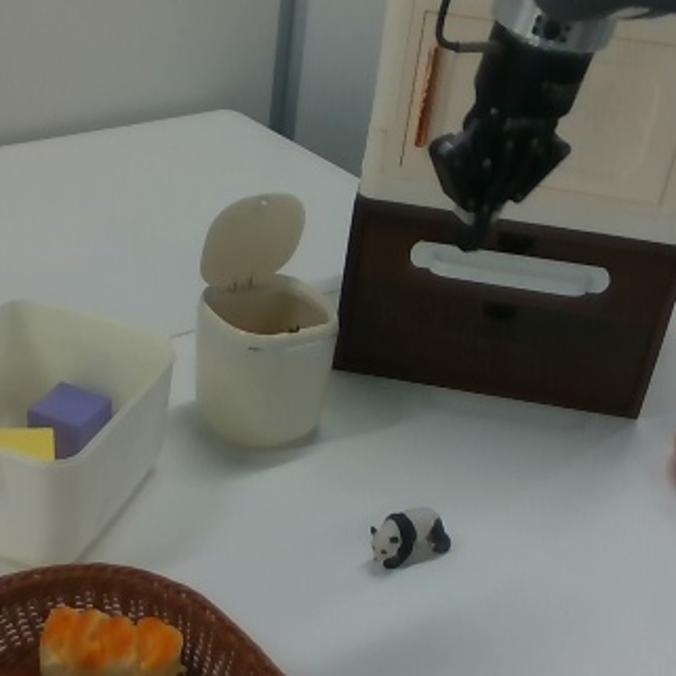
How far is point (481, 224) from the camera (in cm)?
100.5
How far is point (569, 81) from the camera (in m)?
0.908
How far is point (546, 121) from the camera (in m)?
0.923
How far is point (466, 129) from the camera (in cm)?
94.3
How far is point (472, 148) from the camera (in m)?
0.950
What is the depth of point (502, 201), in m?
0.996
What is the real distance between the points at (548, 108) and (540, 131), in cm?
5.1
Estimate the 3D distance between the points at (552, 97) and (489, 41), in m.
0.062
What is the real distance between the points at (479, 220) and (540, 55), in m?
0.142
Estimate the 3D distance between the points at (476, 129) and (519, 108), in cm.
3.5
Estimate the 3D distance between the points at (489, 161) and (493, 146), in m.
0.013
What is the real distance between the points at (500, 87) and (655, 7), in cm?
21.4
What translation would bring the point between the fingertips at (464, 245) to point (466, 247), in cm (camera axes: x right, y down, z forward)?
0.0, 0.3, -1.3
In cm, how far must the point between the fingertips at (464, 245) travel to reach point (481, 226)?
2.5
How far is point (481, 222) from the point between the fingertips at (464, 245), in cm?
3.0
